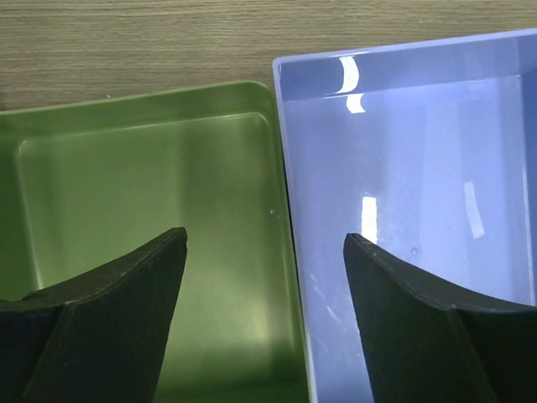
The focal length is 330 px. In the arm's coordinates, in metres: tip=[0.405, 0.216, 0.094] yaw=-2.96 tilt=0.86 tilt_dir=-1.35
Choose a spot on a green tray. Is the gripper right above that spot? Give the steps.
Green tray: pixel (99, 176)
Going straight down, the gripper lands at: (270, 226)
Offset right in the image ≈ -0.115 m
Offset up in the image ≈ 0.032 m
Image right, in the arm's axes = (cos(yaw), sin(yaw)) = (cos(-2.96), sin(-2.96)) = (-0.984, -0.181)
Image up, in the arm's axes = (-sin(yaw), cos(yaw)) = (0.181, -0.984)
Move = offset right × image right + offset up × image up = -0.115 × (-0.984, -0.181) + 0.032 × (0.181, -0.984) = (0.119, -0.011) m
New position = tip + move = (0.405, 0.216) + (0.119, -0.011) = (0.524, 0.205) m
Distance to move = √(0.119² + (-0.011)²) = 0.120 m
Lined up (within 0.02 m)? 0.120 ≥ 0.02, so no
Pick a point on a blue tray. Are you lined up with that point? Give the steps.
Blue tray: pixel (411, 138)
Going straight down, the gripper lands at: (270, 226)
Offset right in the image ≈ 0.092 m
Offset up in the image ≈ 0.059 m
Image right, in the arm's axes = (cos(yaw), sin(yaw)) = (cos(-2.96), sin(-2.96)) = (-0.984, -0.181)
Image up, in the arm's axes = (-sin(yaw), cos(yaw)) = (0.181, -0.984)
Move = offset right × image right + offset up × image up = 0.092 × (-0.984, -0.181) + 0.059 × (0.181, -0.984) = (-0.080, -0.075) m
New position = tip + move = (0.405, 0.216) + (-0.080, -0.075) = (0.325, 0.141) m
Distance to move = √((-0.080)² + (-0.075)²) = 0.110 m
Lined up (within 0.02 m)? 0.110 ≥ 0.02, so no
